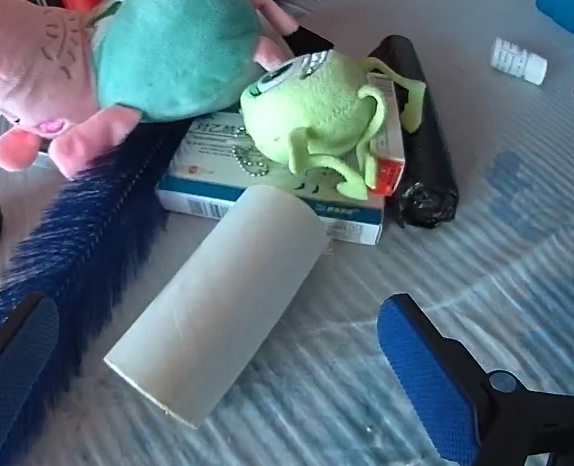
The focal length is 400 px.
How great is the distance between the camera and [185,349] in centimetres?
13.7

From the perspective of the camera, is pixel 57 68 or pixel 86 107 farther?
pixel 86 107

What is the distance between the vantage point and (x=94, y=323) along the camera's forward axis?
184 mm

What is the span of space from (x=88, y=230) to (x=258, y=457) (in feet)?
0.461

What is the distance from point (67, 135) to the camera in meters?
0.191

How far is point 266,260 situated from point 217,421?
0.243 feet

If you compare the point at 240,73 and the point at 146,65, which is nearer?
the point at 146,65

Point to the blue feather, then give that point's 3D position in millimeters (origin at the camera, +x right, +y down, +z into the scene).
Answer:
[75, 250], at (-107, 12, 185)

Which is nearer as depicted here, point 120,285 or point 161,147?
point 120,285

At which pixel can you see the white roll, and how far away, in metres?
(219, 309), 0.148 metres

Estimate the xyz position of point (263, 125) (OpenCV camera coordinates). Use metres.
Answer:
(-0.010, -0.050, 0.183)

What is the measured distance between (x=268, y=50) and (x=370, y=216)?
107 mm

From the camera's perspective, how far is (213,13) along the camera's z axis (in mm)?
180

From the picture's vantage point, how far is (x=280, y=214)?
0.169 metres

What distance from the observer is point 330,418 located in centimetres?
15.9

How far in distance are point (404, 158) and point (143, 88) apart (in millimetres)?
140

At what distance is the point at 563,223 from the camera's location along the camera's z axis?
0.208 meters

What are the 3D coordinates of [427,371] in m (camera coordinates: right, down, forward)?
(0.035, 0.034, 0.091)

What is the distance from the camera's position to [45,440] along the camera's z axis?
14.7 centimetres
